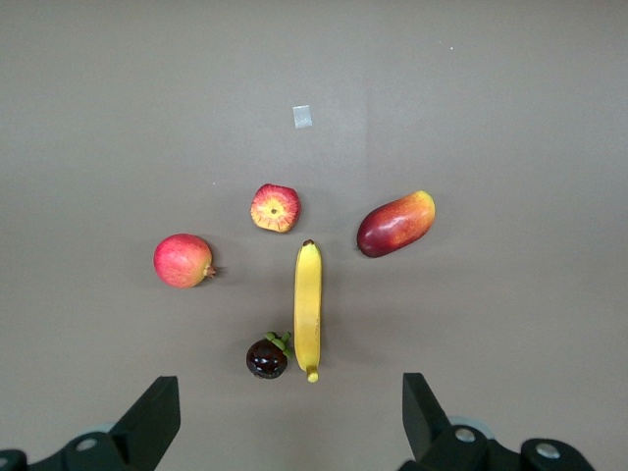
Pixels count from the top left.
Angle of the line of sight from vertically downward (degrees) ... 8 degrees
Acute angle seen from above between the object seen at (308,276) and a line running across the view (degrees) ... 89 degrees
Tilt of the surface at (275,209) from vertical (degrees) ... 86 degrees
